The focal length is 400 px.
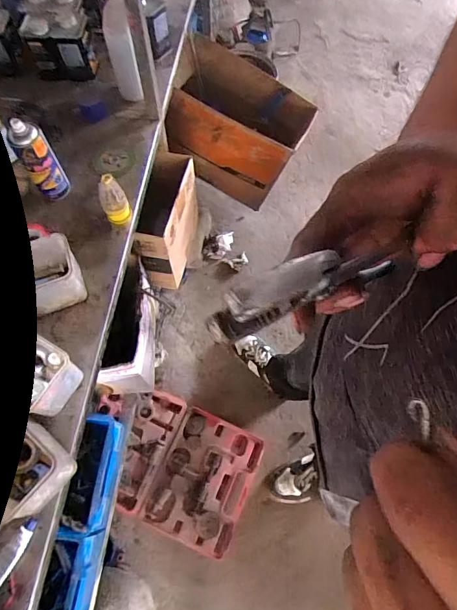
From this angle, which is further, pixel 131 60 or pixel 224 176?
pixel 224 176

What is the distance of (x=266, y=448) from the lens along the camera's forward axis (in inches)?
45.64

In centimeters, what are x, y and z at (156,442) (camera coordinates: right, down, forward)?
(-19.9, 37.9, 111.5)

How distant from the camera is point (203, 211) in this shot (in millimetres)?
1391

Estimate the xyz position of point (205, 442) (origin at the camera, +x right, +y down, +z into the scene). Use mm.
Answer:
(-65, 391, 1150)

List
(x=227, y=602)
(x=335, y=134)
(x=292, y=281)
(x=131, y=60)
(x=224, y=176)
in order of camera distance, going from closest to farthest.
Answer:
1. (x=131, y=60)
2. (x=227, y=602)
3. (x=224, y=176)
4. (x=292, y=281)
5. (x=335, y=134)

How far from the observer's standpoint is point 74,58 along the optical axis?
36.70 inches

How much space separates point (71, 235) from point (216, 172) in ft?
1.84

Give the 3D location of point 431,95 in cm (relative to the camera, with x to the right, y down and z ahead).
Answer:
(12.4, -12.8, 23.8)

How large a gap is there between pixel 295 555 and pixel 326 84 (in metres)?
1.73

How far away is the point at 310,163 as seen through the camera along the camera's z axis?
1.53 metres

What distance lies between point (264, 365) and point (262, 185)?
548 mm

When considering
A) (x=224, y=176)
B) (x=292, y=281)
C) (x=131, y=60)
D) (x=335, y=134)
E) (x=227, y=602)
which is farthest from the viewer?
(x=335, y=134)

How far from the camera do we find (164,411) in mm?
1153

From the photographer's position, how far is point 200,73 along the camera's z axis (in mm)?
1123

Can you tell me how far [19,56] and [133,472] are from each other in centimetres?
108.8

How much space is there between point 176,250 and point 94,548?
0.71 metres

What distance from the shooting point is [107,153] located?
899 mm

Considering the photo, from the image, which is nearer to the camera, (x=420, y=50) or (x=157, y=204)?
(x=157, y=204)

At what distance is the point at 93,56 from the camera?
37.11 inches

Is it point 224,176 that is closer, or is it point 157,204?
point 157,204

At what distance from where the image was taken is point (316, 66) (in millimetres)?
1696

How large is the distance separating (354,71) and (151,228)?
1.27 metres
